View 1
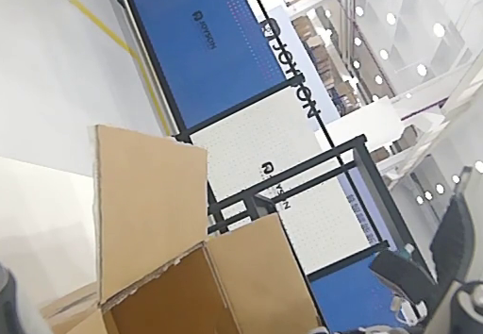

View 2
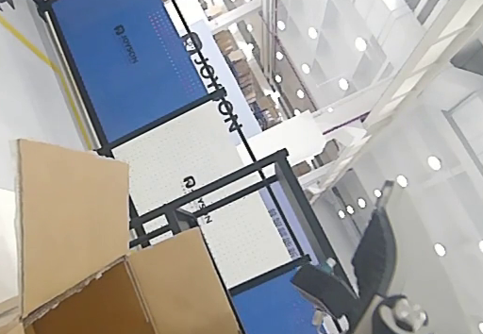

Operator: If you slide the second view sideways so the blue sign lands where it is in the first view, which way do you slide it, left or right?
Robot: right
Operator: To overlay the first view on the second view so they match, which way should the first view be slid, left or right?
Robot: left
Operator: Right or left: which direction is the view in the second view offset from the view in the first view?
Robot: right
